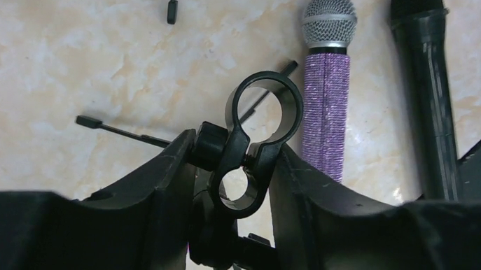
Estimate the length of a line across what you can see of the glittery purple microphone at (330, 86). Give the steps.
True span ≈ 3.9 cm
Edge pixels: (304, 84), (348, 88)
Apparent span = √((348 - 304)² + (88 - 84)²) = 44 px
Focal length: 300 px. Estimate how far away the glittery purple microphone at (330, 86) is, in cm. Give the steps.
Distance from the camera = focal length × true span / apparent span = 300 × 3.9 / 44 = 26.6 cm
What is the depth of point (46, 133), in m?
0.284
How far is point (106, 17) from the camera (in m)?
0.289
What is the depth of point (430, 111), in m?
0.295
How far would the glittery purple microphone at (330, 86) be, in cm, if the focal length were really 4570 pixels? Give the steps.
Distance from the camera = focal length × true span / apparent span = 4570 × 3.9 / 44 = 405.1 cm
